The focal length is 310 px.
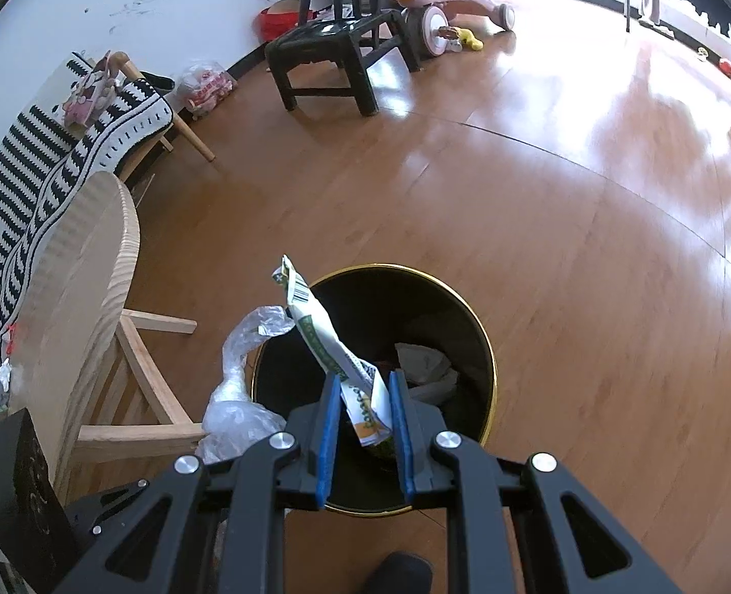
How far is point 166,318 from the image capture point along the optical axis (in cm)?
63.4

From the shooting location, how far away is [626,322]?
0.416 m

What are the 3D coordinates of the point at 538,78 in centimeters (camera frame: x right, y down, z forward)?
(57.7, -73.9, 73.3)

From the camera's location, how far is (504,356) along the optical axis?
47.3cm

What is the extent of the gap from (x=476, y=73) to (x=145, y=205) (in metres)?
1.480

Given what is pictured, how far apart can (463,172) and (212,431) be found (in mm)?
691

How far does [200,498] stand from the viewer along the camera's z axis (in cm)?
5.4

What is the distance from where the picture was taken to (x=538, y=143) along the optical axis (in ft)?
2.044

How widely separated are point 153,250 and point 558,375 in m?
1.243

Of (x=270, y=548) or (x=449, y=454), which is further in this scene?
(x=449, y=454)

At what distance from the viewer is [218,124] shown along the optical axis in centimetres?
122.9

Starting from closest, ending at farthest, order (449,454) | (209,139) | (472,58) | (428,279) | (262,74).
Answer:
1. (449,454)
2. (428,279)
3. (472,58)
4. (209,139)
5. (262,74)

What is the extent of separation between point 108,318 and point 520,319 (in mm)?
550

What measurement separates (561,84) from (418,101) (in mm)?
507

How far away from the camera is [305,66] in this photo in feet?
3.991

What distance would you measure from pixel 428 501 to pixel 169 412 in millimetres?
445

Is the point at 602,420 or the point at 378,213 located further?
the point at 378,213

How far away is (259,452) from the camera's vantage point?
69 mm

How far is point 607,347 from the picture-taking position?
0.415 meters

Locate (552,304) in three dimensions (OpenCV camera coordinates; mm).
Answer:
(328, 11, 478)

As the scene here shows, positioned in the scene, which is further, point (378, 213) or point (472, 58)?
point (472, 58)

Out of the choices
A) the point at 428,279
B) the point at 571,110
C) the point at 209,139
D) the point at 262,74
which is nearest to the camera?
the point at 428,279

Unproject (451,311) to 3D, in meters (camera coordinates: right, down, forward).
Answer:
(0.084, 0.014, 0.299)
